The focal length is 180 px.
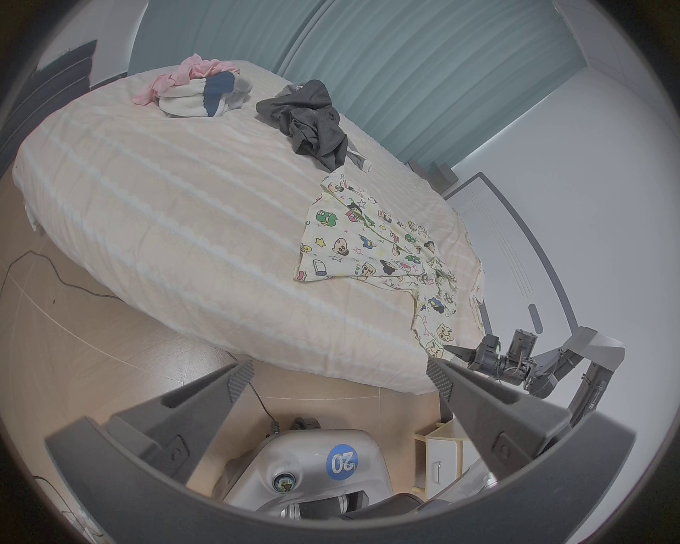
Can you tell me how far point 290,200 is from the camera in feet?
1.213

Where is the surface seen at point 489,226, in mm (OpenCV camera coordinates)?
(1025, -309, 1017)

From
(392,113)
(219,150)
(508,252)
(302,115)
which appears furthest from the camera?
(392,113)

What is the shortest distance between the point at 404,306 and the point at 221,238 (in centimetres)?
41.3

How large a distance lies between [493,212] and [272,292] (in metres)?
1.475

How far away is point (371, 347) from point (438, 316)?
27.5 cm

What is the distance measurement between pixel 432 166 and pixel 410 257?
1.633 meters

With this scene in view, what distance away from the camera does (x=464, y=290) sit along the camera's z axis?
2.225 ft

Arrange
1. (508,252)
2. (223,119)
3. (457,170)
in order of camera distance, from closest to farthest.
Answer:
(223,119) → (508,252) → (457,170)

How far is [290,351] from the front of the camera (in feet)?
0.959

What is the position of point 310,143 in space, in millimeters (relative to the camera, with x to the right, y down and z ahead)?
(-85, -376, 467)

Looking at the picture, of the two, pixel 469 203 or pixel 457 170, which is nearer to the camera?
pixel 469 203

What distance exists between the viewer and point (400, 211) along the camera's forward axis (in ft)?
2.322

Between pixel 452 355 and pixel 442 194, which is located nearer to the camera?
pixel 452 355

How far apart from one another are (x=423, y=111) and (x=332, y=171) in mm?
1395

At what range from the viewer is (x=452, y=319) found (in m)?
0.551

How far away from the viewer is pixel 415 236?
63.6cm

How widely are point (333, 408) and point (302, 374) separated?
195 mm

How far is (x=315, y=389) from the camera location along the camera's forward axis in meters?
0.636

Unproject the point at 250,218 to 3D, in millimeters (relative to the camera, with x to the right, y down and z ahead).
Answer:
(-153, -92, 291)

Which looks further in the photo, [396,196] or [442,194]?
[442,194]

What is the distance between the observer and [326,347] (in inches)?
11.70

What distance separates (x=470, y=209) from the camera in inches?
47.04
